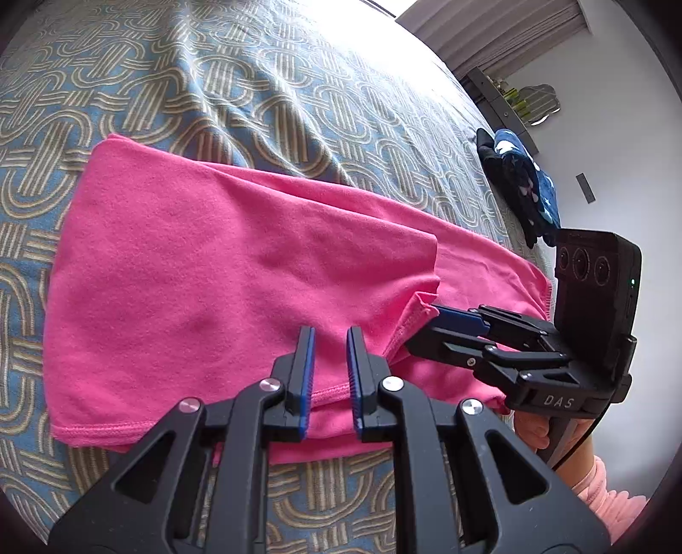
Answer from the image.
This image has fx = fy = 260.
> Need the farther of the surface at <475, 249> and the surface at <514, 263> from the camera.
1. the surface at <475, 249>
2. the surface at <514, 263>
2
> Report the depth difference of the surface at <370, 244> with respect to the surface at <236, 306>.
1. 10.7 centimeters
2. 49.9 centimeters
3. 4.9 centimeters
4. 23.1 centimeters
3
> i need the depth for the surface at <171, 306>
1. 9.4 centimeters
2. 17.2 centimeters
1
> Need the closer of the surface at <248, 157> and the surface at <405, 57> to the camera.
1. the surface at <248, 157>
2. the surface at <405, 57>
1
